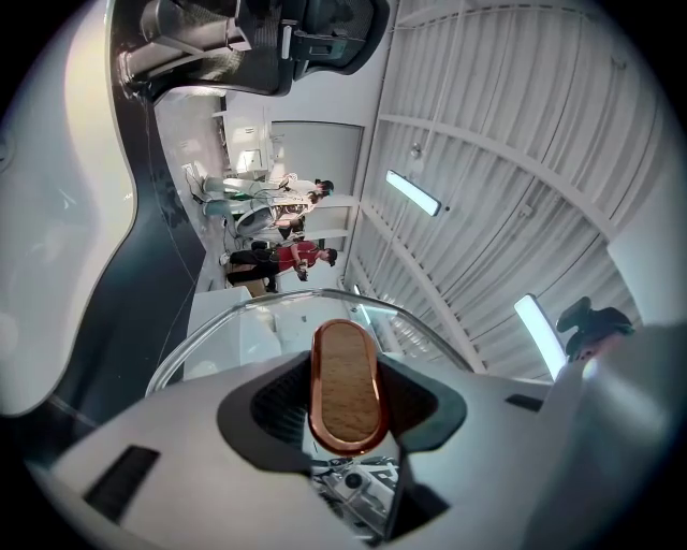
The distance from the camera to the knob seen at (x=346, y=364) is 0.09 m.
The distance between the lens and the spot at pixel (x=456, y=228) is 1.80 m.
The depth of the spot at pixel (x=262, y=191) is 1.57 m.
Measured from the camera, the spot at pixel (x=444, y=207) is 1.89 m away.
